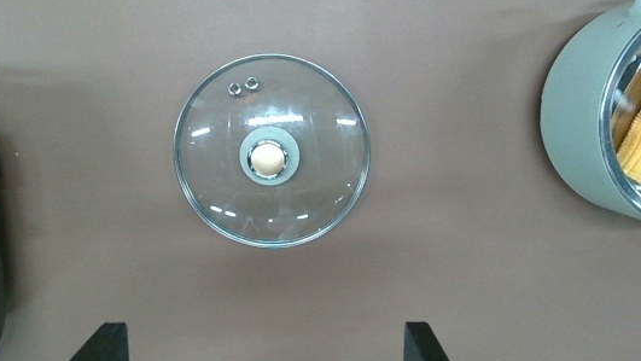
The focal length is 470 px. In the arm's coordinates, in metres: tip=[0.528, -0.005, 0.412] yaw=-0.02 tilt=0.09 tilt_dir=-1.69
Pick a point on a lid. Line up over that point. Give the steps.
Lid: pixel (273, 135)
Going straight down, the gripper lands at: (291, 152)
Offset right in the image ≈ -0.020 m
Offset up in the image ≈ 0.020 m
Image right, in the arm's axes = (cos(yaw), sin(yaw)) = (cos(-0.02), sin(-0.02)) = (1.000, -0.020)
Image up, in the arm's axes = (-sin(yaw), cos(yaw)) = (0.020, 1.000)
Move = offset right × image right + offset up × image up = -0.020 × (1.000, -0.020) + 0.020 × (0.020, 1.000) = (-0.020, 0.020) m
Goal = tip + move = (0.528, -0.005) + (-0.020, 0.020) = (0.508, 0.015) m
Length of the move = √((-0.020)² + 0.020²) = 0.028 m
Lined up before the move (within 0.02 m)? 0.028 ≥ 0.02, so no
